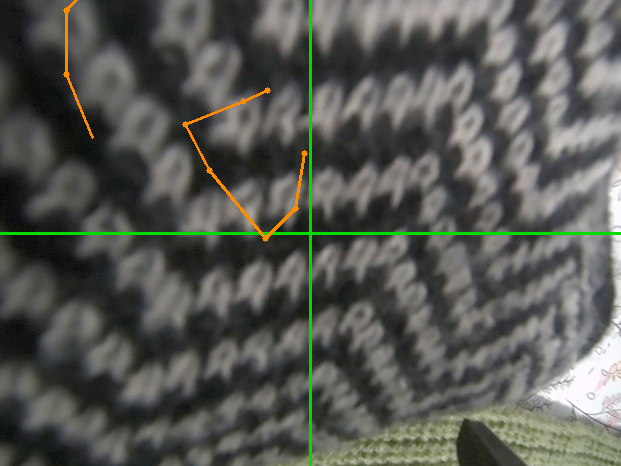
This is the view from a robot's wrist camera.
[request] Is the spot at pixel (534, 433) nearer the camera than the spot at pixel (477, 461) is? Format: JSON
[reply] {"value": false}
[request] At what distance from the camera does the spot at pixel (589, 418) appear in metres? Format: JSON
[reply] {"value_m": 0.147}
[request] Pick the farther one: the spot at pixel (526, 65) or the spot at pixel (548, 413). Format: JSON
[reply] {"value": "spot at pixel (548, 413)"}
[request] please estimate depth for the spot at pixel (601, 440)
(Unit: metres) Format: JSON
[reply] {"value_m": 0.153}
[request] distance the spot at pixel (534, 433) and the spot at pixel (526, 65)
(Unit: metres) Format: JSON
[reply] {"value_m": 0.161}
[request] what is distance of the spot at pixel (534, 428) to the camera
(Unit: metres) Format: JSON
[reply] {"value_m": 0.138}
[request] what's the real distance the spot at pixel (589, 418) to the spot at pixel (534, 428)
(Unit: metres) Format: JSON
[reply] {"value_m": 0.033}
